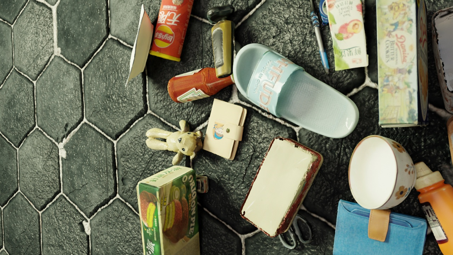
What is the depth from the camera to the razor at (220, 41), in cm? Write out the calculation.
Opposite edges: (220, 6), (220, 78)
Physical size parallel to the image plane ≈ 14.3 cm
Size in pixels = 78 − 6 = 72 px
Focal length ≈ 320 px
Depth = focal length × physical size ÷ size in pixels = 320 × 14.3 ÷ 72 = 63.6 cm
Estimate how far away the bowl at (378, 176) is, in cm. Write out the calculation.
Opposite edges: (382, 136), (382, 209)
Physical size parallel to the image plane ≈ 11.3 cm
Size in pixels = 209 − 136 = 73 px
Depth = focal length × physical size ÷ size in pixels = 320 × 11.3 ÷ 73 = 49.5 cm
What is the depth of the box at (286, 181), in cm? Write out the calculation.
Opposite edges: (302, 144), (259, 229)
Physical size parallel to the image plane ≈ 17.2 cm
Size in pixels = √((302 − 259)² + (229 − 144)²) = 95 px
Depth = focal length × physical size ÷ size in pixels = 320 × 17.2 ÷ 95 = 57.9 cm
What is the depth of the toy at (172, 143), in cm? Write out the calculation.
Opposite edges: (145, 142), (202, 142)
Physical size parallel to the image plane ≈ 12.8 cm
Size in pixels = 202 − 145 = 57 px
Depth = focal length × physical size ÷ size in pixels = 320 × 12.8 ÷ 57 = 71.9 cm
